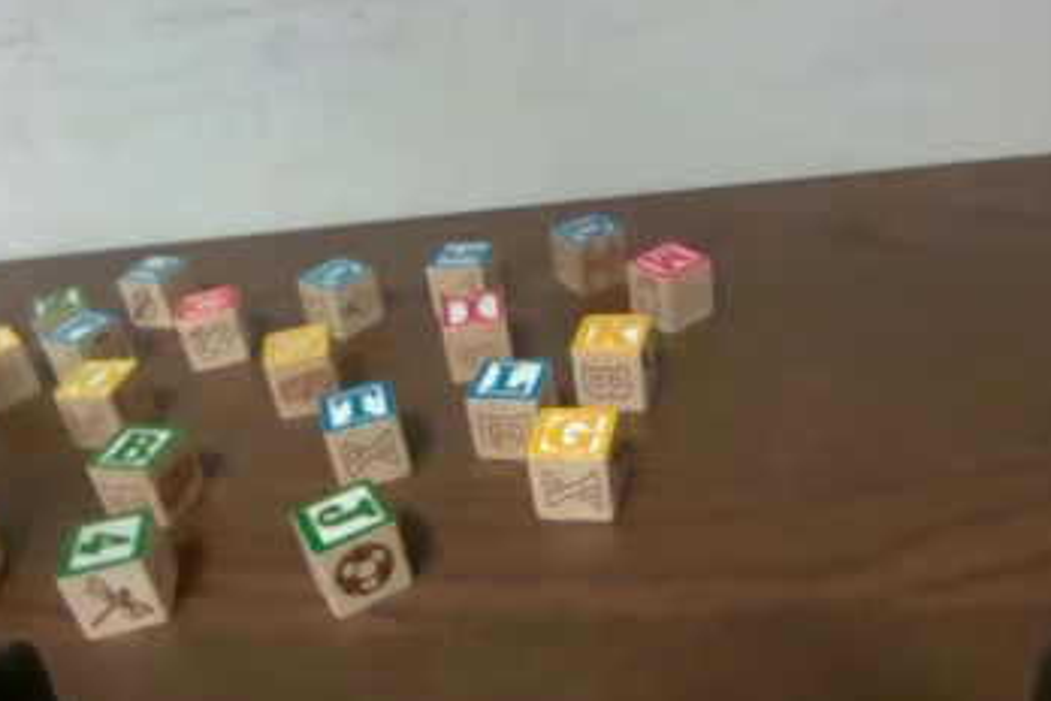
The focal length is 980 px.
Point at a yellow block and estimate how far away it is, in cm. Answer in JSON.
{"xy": [572, 427], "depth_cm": 35.7}
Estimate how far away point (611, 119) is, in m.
0.59
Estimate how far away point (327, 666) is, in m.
0.32
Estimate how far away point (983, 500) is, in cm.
34.0
